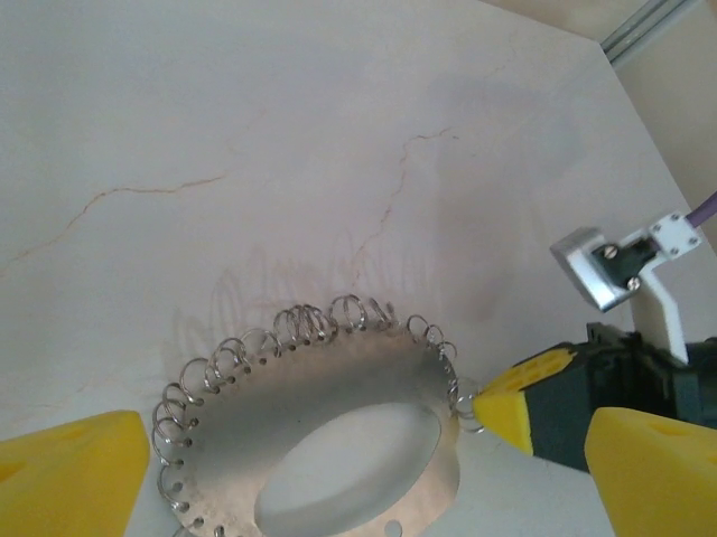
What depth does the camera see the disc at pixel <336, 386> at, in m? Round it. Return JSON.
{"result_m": 0.26}
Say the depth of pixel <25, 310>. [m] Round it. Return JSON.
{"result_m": 0.20}
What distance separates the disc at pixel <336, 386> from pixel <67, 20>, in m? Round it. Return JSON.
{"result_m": 0.28}
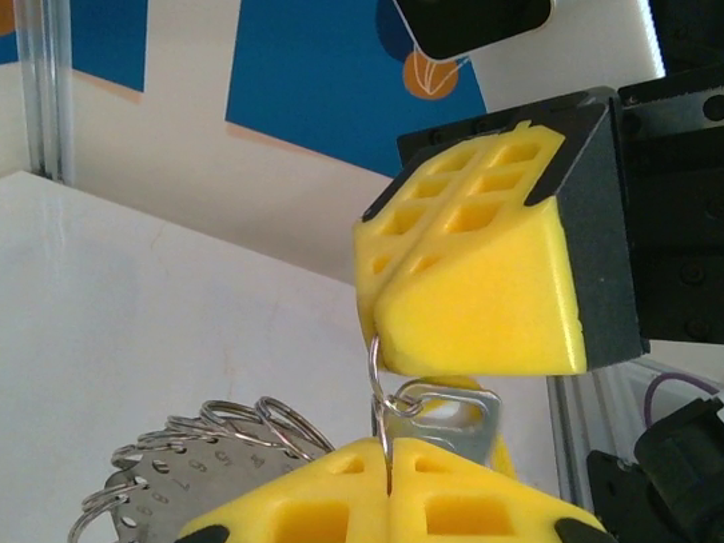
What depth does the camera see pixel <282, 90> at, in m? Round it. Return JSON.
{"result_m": 0.63}
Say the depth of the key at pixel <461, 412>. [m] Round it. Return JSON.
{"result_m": 0.10}
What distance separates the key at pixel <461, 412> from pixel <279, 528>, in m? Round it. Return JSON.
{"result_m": 0.04}
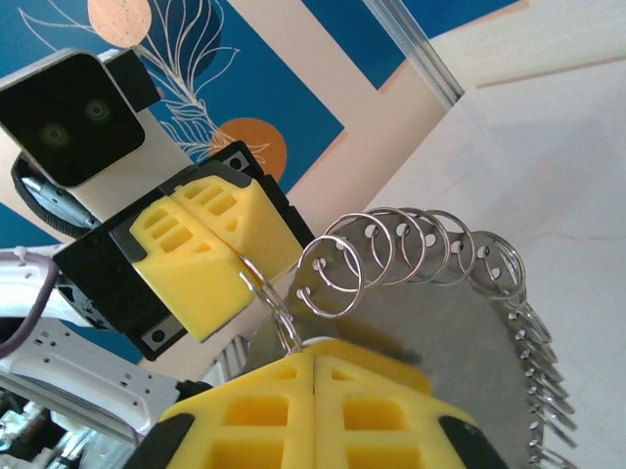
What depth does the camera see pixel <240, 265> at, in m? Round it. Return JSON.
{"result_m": 0.11}
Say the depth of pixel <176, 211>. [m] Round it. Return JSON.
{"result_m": 0.14}
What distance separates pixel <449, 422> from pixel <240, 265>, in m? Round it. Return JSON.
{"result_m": 0.07}
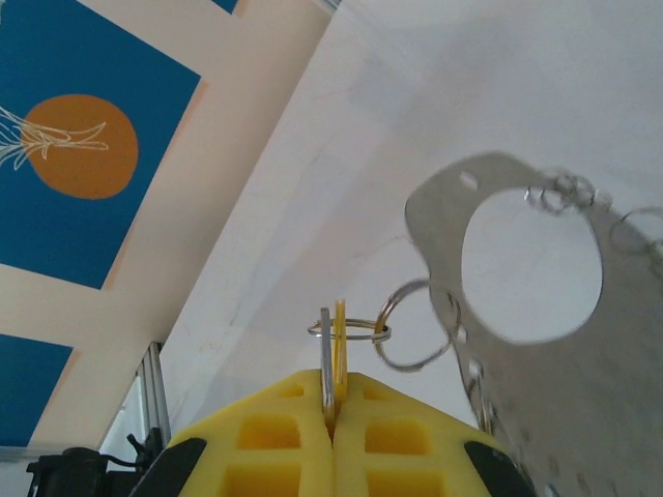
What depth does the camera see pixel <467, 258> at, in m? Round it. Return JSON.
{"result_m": 0.29}
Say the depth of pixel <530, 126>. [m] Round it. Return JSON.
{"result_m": 0.29}
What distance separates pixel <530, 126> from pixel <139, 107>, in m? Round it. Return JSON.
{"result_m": 0.59}
